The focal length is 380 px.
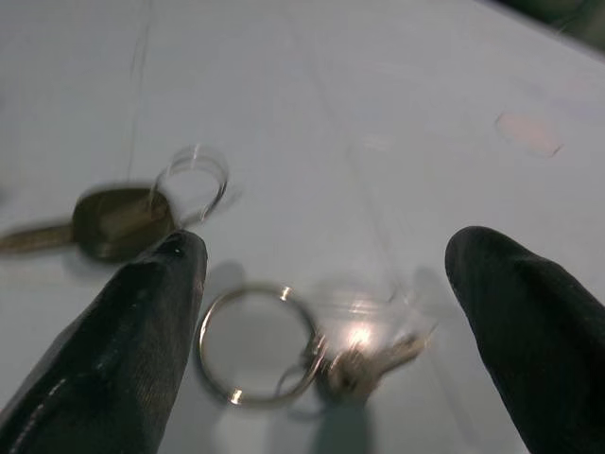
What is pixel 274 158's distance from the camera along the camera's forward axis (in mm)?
194

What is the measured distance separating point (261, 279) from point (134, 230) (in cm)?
4.8

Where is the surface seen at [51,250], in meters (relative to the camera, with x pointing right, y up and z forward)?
(-0.085, -0.010, 0.130)

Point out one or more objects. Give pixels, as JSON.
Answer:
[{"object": "metal key ring", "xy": [255, 344]}]

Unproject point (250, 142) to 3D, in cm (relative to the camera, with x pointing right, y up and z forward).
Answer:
(-2.6, 4.1, 19.8)

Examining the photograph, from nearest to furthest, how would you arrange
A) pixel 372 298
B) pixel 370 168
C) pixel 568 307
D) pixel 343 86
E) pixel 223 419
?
pixel 568 307 → pixel 223 419 → pixel 372 298 → pixel 370 168 → pixel 343 86

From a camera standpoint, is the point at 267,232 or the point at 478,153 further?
the point at 478,153

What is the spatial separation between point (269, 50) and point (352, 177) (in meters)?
0.137

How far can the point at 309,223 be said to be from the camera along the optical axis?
17.0cm

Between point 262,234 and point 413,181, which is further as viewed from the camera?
point 413,181

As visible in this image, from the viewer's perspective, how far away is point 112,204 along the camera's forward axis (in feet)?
0.450

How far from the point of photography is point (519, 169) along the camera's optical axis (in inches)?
10.18

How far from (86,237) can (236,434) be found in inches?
3.09

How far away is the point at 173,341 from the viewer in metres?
0.076

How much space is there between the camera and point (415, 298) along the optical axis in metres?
0.156

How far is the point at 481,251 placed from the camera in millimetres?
89

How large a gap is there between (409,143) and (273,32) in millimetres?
148

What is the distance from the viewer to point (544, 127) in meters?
0.322
